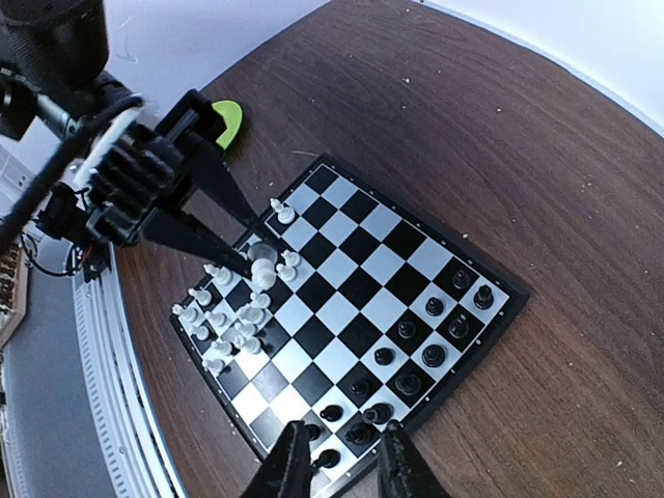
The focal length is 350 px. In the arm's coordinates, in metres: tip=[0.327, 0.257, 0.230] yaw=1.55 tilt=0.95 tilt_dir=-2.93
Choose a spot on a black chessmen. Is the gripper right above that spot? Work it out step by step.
Black chessmen: at (482, 300)
Going straight down, the gripper lands at: (417, 422)
Gap right in the picture ≈ 0.065 m
Gap up in the picture ≈ 0.096 m
Picture right, in the arm's axes = (cos(yaw), sin(yaw)) = (cos(1.55), sin(1.55)) = (0.021, 1.000)
Picture up, in the arm's axes = (-sin(yaw), cos(yaw)) = (-1.000, 0.021)
Move = gap right · picture right + gap up · picture up = 0.065 · (0.021, 1.000) + 0.096 · (-1.000, 0.021) = (-0.095, 0.067) m
Target = tip + move = (0.327, 0.257) + (-0.095, 0.067) = (0.232, 0.324) m
Distance to move = √((-0.095)² + 0.067²) = 0.116 m
Lined up (within 0.02 m)? 0.116 ≥ 0.02, so no
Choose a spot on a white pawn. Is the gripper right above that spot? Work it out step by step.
White pawn: at (203, 296)
Going straight down, the gripper lands at: (417, 422)
Gap right in the picture ≈ -0.223 m
Gap up in the picture ≈ 0.135 m
Picture right, in the arm's axes = (cos(yaw), sin(yaw)) = (cos(1.55), sin(1.55)) = (0.021, 1.000)
Picture up, in the arm's axes = (-sin(yaw), cos(yaw)) = (-1.000, 0.021)
Move = gap right · picture right + gap up · picture up = -0.223 · (0.021, 1.000) + 0.135 · (-1.000, 0.021) = (-0.140, -0.220) m
Target = tip + move = (0.327, 0.257) + (-0.140, -0.220) = (0.187, 0.037) m
Distance to move = √((-0.140)² + (-0.220)²) = 0.261 m
Lined up (within 0.02 m)? 0.261 ≥ 0.02, so no
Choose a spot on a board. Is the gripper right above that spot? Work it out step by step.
Board: at (375, 264)
Going straight down, the gripper lands at: (417, 422)
Gap right in the picture ≈ -0.029 m
Gap up in the picture ≈ 0.148 m
Picture right, in the arm's axes = (cos(yaw), sin(yaw)) = (cos(1.55), sin(1.55)) = (0.021, 1.000)
Picture up, in the arm's axes = (-sin(yaw), cos(yaw)) = (-1.000, 0.021)
Move = gap right · picture right + gap up · picture up = -0.029 · (0.021, 1.000) + 0.148 · (-1.000, 0.021) = (-0.149, -0.026) m
Target = tip + move = (0.327, 0.257) + (-0.149, -0.026) = (0.178, 0.231) m
Distance to move = √((-0.149)² + (-0.026)²) = 0.151 m
Lined up (within 0.02 m)? 0.151 ≥ 0.02, so no
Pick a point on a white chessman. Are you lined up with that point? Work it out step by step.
White chessman: at (284, 212)
Going straight down, the gripper lands at: (417, 422)
Gap right in the picture ≈ -0.125 m
Gap up in the picture ≈ 0.224 m
Picture right, in the arm's axes = (cos(yaw), sin(yaw)) = (cos(1.55), sin(1.55)) = (0.021, 1.000)
Picture up, in the arm's axes = (-sin(yaw), cos(yaw)) = (-1.000, 0.021)
Move = gap right · picture right + gap up · picture up = -0.125 · (0.021, 1.000) + 0.224 · (-1.000, 0.021) = (-0.227, -0.120) m
Target = tip + move = (0.327, 0.257) + (-0.227, -0.120) = (0.100, 0.137) m
Distance to move = √((-0.227)² + (-0.120)²) = 0.257 m
Lined up (within 0.02 m)? 0.257 ≥ 0.02, so no
